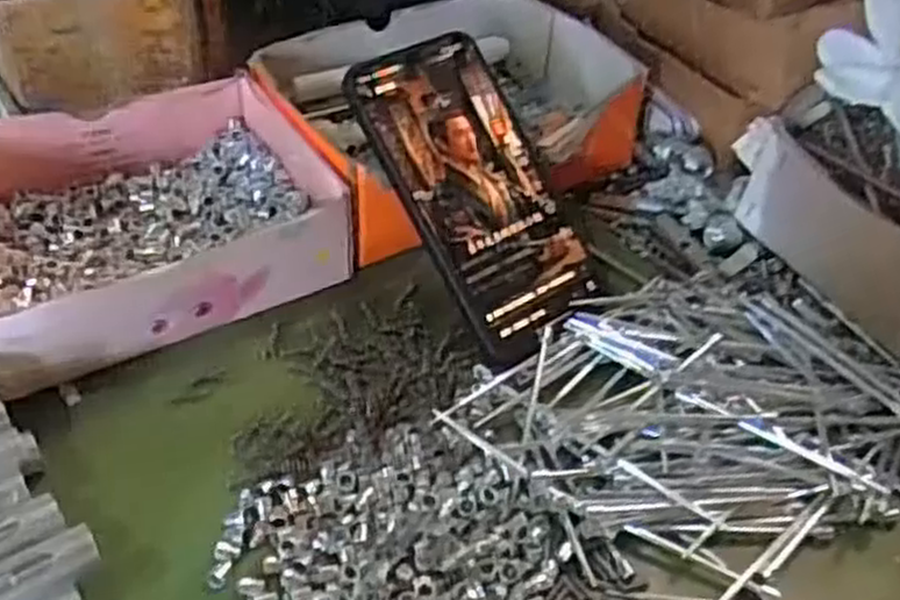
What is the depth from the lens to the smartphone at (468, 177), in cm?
43.7
